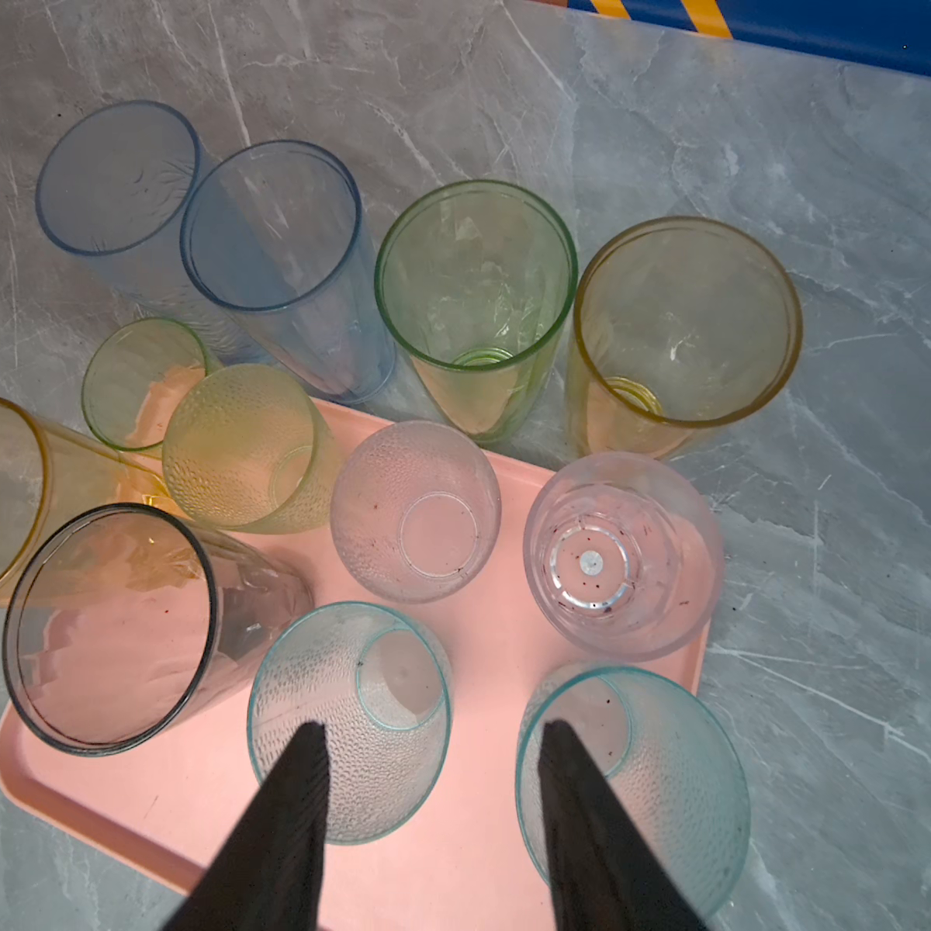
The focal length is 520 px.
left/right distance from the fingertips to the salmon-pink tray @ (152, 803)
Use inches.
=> 6.8 in to the left
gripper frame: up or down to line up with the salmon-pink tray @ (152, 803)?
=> down
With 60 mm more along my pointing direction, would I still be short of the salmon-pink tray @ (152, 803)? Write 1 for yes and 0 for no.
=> 1
